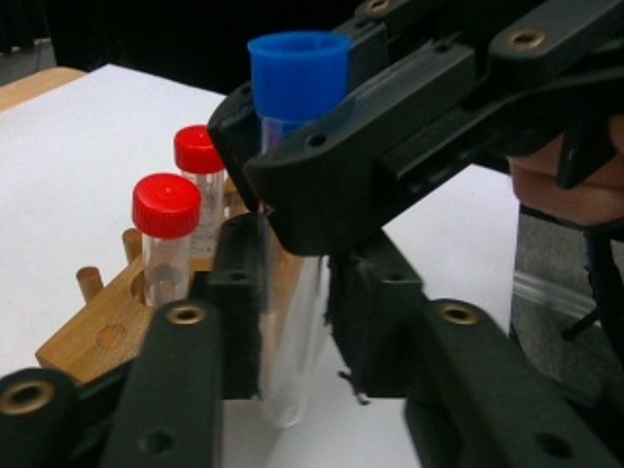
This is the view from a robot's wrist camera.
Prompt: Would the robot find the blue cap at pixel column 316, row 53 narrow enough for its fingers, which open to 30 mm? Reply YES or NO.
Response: YES

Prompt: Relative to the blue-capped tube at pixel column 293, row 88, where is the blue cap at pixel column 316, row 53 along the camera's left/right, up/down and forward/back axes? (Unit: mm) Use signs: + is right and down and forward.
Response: (3, -4, -2)

